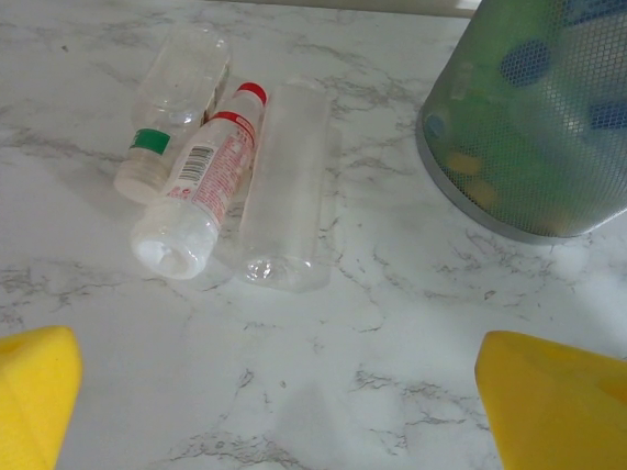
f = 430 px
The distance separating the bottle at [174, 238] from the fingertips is 7.7 inches.
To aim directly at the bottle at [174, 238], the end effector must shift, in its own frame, down.
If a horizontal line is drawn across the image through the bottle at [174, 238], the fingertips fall below it.
